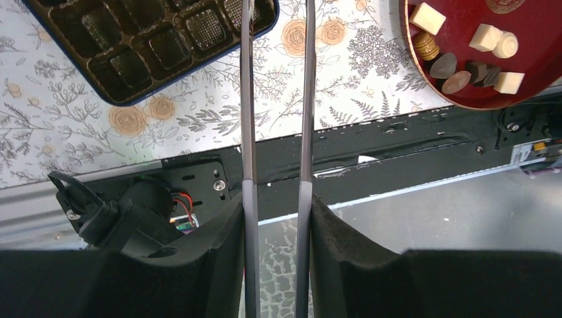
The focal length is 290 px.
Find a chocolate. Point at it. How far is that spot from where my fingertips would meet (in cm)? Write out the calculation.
Where the fingertips would meet: pixel (278, 198), depth ≈ 14.9 cm
Chocolate: pixel (443, 67), depth ≈ 34.3 cm
Ahead = object depth - fingertip depth = 34.3 - 14.9 = 19.4 cm
Right of the fingertips ≈ 19.8 cm
Down from the fingertips ≈ -13.4 cm
Distance = sqrt(ahead^2 + right^2 + down^2) = sqrt(19.4^2 + 19.8^2 + (-13.4)^2) = 30.8 cm
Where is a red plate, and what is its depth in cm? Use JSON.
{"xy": [529, 18], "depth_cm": 35.9}
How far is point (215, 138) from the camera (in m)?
0.350
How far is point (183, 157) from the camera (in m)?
0.353
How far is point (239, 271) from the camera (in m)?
0.115
